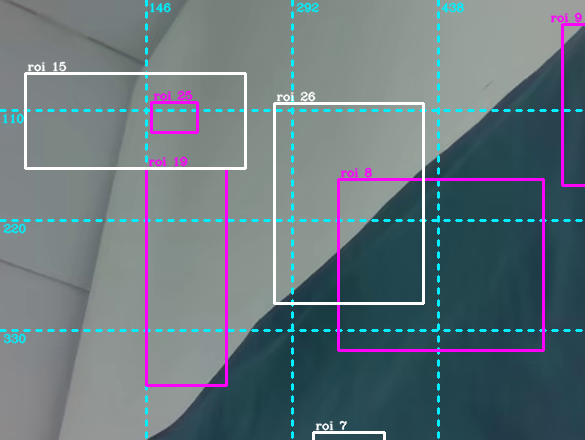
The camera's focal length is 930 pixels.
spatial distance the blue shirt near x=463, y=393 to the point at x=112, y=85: 1009 mm
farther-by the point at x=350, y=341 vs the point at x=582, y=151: 130 mm
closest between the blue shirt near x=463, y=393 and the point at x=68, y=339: The blue shirt near x=463, y=393
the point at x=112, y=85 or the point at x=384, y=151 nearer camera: The point at x=384, y=151
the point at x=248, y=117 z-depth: 850 mm
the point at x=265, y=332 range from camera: 646 mm
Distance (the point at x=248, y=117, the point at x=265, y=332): 267 mm
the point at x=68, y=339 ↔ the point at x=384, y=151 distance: 654 mm
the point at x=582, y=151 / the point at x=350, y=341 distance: 186 mm
